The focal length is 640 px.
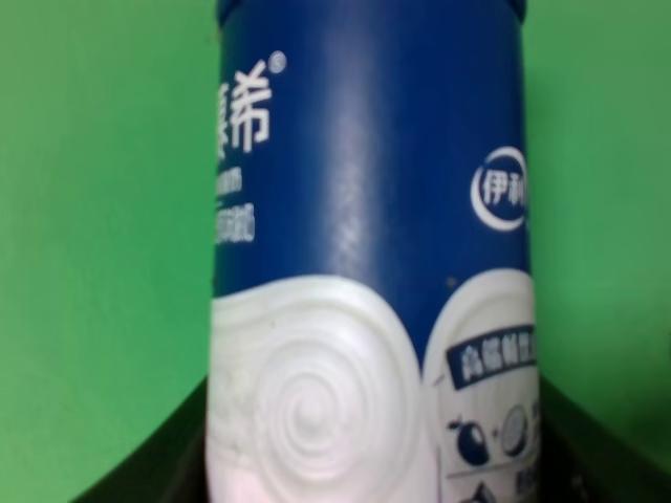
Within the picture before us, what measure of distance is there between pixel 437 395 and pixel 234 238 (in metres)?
0.032

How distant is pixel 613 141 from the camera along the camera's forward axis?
0.153 meters

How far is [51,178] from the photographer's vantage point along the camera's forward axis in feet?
0.499

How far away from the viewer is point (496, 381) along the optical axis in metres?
0.080

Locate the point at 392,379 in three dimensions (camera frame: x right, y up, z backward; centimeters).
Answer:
(0.7, -1.5, -7.5)

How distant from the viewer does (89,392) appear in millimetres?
139

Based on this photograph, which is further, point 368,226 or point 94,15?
point 94,15

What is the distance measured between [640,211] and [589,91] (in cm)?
3.2

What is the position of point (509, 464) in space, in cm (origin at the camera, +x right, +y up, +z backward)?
(2.2, -2.7, -8.0)

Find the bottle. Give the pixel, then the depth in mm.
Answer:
(367,263), 76 mm

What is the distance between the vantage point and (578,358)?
14.0 cm

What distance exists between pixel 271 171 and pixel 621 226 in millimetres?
101

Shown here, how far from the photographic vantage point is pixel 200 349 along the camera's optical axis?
0.464 ft

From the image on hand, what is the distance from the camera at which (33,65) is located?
160 mm

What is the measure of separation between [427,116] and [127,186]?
9.5 cm

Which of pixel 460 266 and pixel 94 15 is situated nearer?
pixel 460 266

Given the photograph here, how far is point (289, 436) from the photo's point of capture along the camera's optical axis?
0.075 metres
